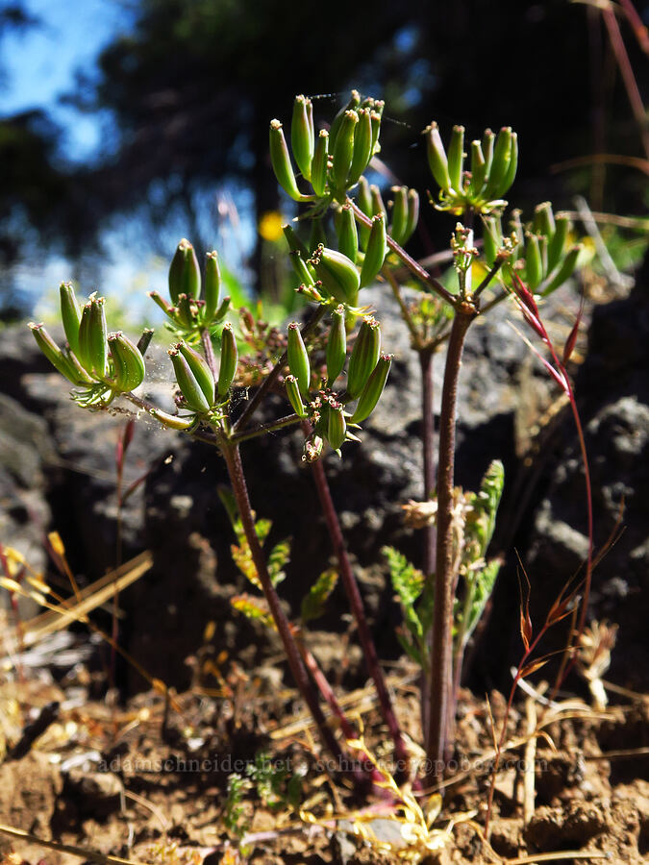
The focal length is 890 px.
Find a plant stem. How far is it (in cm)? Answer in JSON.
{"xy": [445, 553], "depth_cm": 9.8}
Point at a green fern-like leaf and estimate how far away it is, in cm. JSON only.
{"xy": [406, 588], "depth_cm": 11.0}
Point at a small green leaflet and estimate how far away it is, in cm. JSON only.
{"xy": [318, 595], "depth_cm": 11.0}
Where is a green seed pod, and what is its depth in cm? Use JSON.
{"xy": [302, 135], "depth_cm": 9.0}
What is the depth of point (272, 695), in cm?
13.3
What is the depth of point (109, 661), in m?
0.158
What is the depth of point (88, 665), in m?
0.164
